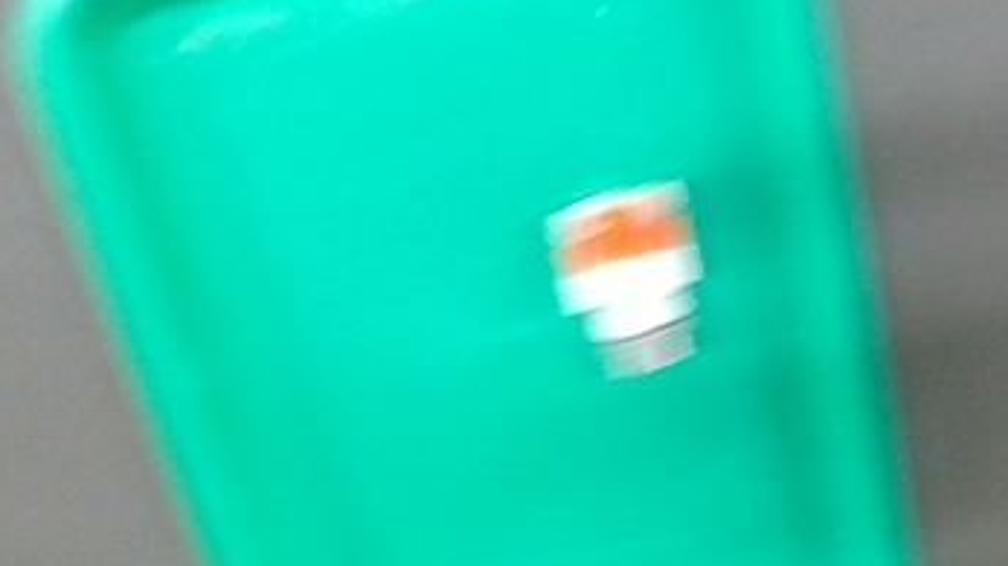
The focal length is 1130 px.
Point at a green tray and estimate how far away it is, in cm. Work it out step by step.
Position in the image: (323, 103)
Edges: (131, 380), (857, 218)
Span in the image = √((857 − 131)² + (380 − 218)²) = 744 px
Physical span ≈ 27.7 cm
Distance = focal length × physical span / span in the image = 1130 × 27.7 / 744 = 42.1 cm
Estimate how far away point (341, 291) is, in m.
0.430
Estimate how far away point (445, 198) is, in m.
0.419
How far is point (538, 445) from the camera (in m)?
0.451
